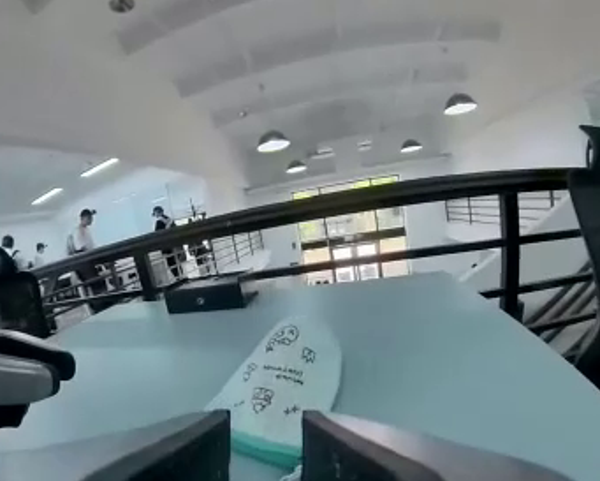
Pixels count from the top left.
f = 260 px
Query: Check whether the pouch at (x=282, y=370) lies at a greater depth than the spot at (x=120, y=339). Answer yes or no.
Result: No
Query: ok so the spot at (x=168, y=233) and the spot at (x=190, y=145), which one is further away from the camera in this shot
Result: The spot at (x=190, y=145)
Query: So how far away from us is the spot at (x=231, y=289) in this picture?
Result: ~67.5 cm
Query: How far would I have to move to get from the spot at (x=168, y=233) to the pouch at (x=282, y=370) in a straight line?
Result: ~81.5 cm
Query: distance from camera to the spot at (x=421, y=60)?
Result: ~425.9 cm
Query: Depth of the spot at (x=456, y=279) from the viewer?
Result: ~66.4 cm
